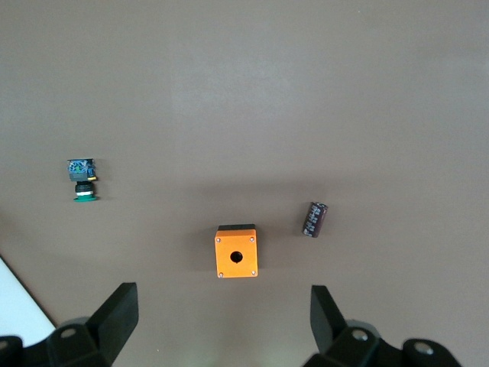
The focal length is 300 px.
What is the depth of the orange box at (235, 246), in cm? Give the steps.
True size ≈ 9.4 cm
Edge pixels: (235, 224), (237, 276)
Size in the image = √((237 − 235)² + (276 − 224)²) = 52 px
Distance = focal length × true size ÷ size in the image = 300 × 9.4 ÷ 52 = 54.2 cm
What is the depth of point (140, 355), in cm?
63.2
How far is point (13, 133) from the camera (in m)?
0.541
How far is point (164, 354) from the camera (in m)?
0.631
